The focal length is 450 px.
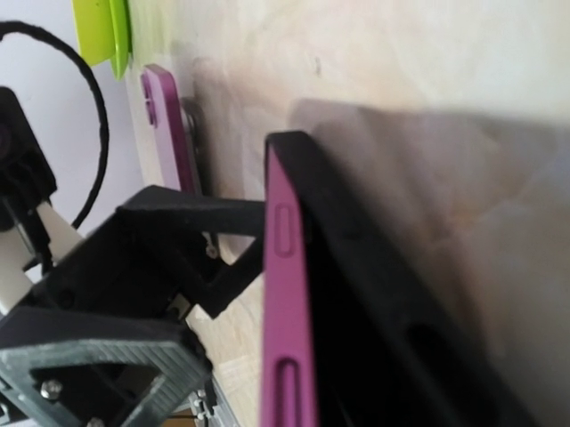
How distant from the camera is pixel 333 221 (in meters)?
0.092

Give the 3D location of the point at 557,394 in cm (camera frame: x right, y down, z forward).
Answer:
(4.9, 3.2, 6.9)

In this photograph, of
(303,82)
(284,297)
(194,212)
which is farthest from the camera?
(194,212)

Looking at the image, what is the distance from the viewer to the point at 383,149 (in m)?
0.102

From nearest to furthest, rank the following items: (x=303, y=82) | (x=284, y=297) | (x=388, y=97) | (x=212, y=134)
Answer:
(x=284, y=297) < (x=388, y=97) < (x=303, y=82) < (x=212, y=134)

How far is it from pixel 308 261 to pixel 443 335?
0.120ft

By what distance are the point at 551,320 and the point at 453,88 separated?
0.144 feet

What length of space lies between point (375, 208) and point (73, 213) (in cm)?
65.9

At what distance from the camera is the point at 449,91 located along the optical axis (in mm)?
79

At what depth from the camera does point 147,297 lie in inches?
7.71

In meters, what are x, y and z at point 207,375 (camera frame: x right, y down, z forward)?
(-0.020, 0.043, 0.117)

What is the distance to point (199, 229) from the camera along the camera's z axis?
176mm

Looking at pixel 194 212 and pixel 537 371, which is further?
pixel 194 212

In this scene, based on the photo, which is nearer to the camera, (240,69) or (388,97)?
(388,97)

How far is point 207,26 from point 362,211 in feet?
0.490

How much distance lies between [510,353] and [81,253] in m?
0.159

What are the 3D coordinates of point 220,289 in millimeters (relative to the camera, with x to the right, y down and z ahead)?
(-27, 33, 198)

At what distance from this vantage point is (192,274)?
0.199 metres

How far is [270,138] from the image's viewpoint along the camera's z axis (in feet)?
0.419

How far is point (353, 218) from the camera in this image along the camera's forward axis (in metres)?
0.092

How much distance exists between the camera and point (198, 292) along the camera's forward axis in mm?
205

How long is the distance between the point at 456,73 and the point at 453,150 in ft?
0.047
